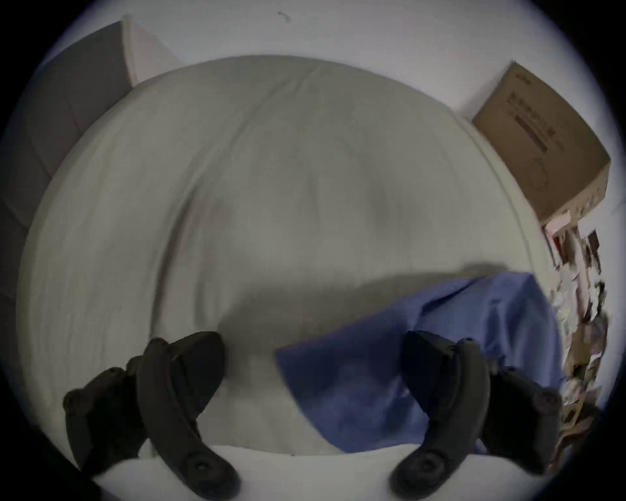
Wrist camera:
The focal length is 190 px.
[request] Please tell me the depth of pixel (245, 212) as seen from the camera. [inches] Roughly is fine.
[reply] It's roughly 5 in from the lens.
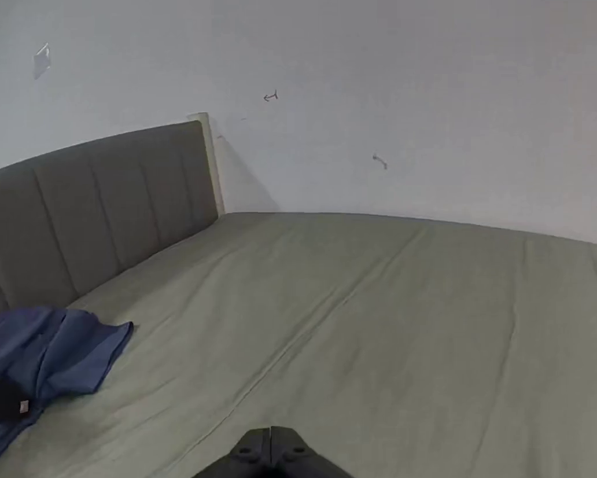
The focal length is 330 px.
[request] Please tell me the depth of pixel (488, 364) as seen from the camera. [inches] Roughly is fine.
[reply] It's roughly 15 in from the lens.
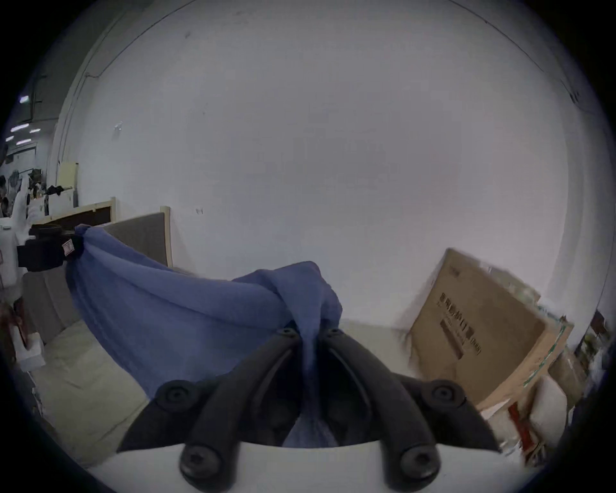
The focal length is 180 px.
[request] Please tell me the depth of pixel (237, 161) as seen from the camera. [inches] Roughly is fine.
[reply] It's roughly 30 in from the lens.
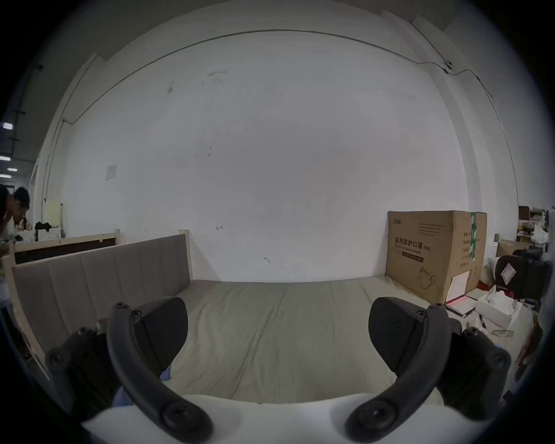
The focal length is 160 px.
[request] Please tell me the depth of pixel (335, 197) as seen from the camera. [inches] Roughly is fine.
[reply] It's roughly 43 in from the lens.
